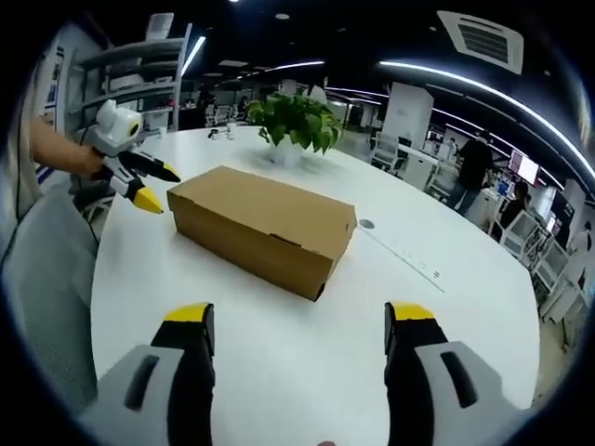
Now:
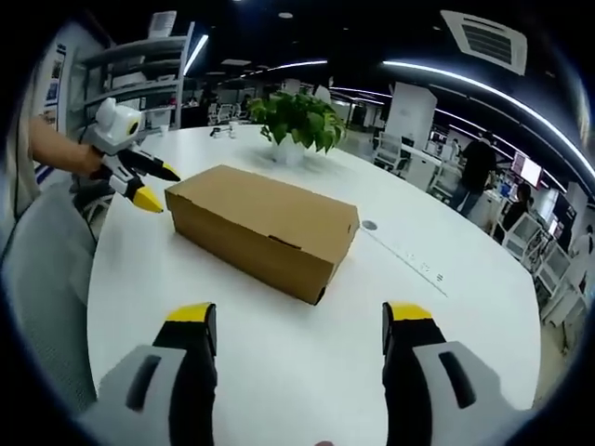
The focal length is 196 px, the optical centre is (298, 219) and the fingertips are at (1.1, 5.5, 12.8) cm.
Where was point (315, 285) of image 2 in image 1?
[315, 282]
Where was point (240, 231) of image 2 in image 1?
[241, 230]
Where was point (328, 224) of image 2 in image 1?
[327, 223]
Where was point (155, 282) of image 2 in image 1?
[157, 282]
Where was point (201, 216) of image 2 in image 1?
[203, 216]
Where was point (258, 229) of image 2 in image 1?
[260, 228]
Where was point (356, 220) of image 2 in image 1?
[353, 219]
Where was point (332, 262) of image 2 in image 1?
[332, 258]
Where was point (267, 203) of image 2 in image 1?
[267, 202]
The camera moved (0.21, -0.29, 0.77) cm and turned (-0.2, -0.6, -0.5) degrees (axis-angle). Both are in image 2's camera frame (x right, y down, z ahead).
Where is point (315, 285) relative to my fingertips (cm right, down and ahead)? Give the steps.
Same point in image 1: (315, 282)
Lens distortion: small
Without the rotation = (315, 282) rotated by (0.2, 0.6, 0.5) degrees = (317, 281)
Disparity in y = 281 - 285 = -4 px, too small to triangulate
Depth by eye ≈ 22.8 cm
Right of the camera ≈ 2.1 cm
Down from the camera ≈ 8.0 cm
From the fingertips = (right, down, depth) - fingertips = (2.1, 8.0, 22.8) - (1.1, 5.5, 12.8) = (1.0, 2.5, 10.0) cm
Between the fingers? no
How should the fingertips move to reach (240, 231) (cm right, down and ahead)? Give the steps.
Same point in image 1: (241, 230)
Lens distortion: small
Without the rotation = (241, 230) rotated by (0.2, 0.6, 0.5) degrees = (243, 229)
Disparity in x = 243 - 240 = 3 px, too small to triangulate
Depth by eye ≈ 23.6 cm
Right of the camera ≈ -7.2 cm
Down from the camera ≈ 1.5 cm
From the fingertips = (right, down, depth) - fingertips = (-7.2, 1.5, 23.6) - (1.1, 5.5, 12.8) = (-8.3, -4.0, 10.8) cm
Between the fingers? no
